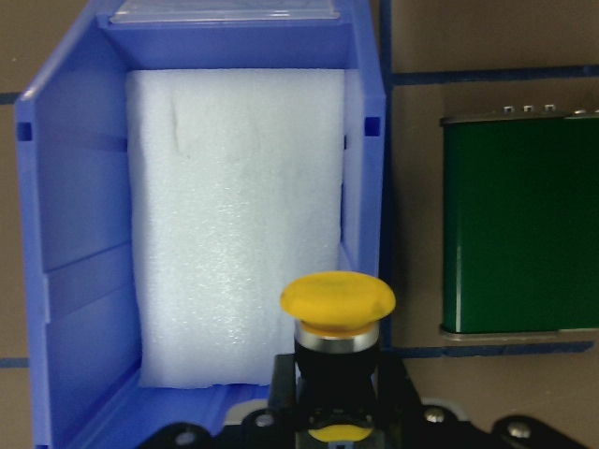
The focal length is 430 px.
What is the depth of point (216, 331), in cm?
35.7
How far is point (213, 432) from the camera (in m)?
0.306
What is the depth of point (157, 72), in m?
0.340
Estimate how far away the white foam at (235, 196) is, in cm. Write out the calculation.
Physical size ≈ 25.4 cm
Edges: (235, 69), (235, 383)
Size in pixels = 383 - 69 = 314 px
Depth = focal length * physical size / size in pixels = 430 * 25.4 / 314 = 34.8 cm
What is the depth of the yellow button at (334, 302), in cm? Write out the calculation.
Physical size ≈ 3.9 cm
Edges: (281, 302), (394, 302)
Size in pixels = 394 - 281 = 113 px
Depth = focal length * physical size / size in pixels = 430 * 3.9 / 113 = 14.8 cm
